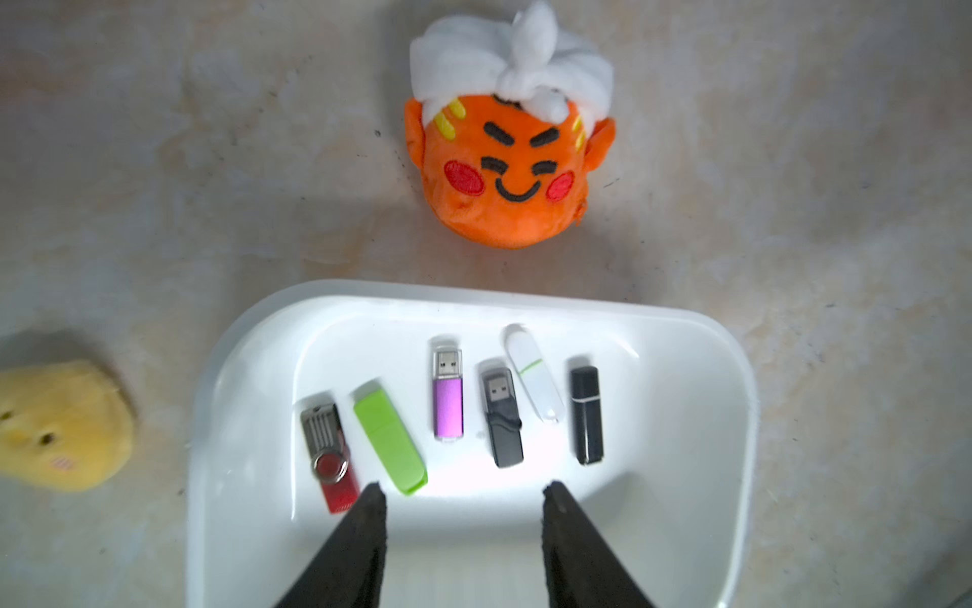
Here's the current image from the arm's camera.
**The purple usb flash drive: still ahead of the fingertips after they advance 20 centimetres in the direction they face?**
no

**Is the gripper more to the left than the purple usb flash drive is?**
no

